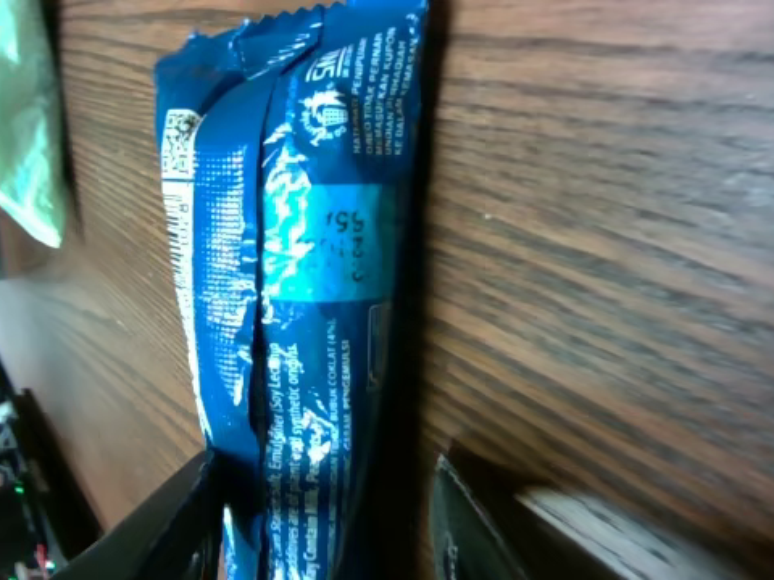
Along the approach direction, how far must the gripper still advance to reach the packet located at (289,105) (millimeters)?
6mm
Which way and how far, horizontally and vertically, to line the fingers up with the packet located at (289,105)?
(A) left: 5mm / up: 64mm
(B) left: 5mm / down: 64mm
A
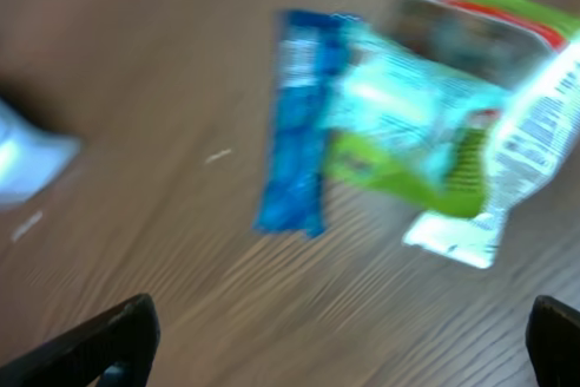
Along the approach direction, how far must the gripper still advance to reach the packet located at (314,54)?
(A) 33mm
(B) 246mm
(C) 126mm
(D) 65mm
B
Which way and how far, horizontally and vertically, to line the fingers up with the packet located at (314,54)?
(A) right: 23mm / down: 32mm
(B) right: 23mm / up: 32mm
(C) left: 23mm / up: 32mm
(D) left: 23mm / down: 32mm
C
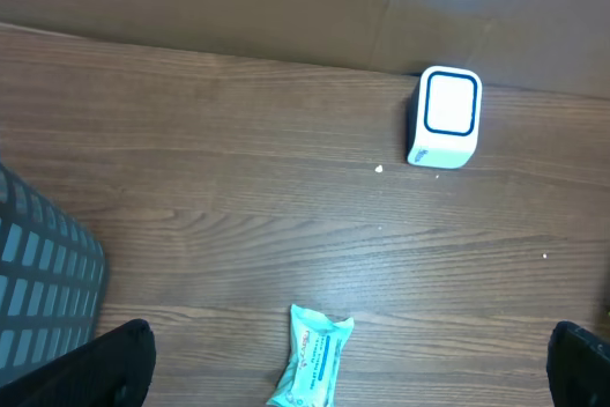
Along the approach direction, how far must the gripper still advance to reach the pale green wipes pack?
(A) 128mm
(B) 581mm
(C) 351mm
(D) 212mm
D
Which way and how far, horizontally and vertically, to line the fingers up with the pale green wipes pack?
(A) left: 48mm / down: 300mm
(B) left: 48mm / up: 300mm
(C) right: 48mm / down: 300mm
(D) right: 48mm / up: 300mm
A
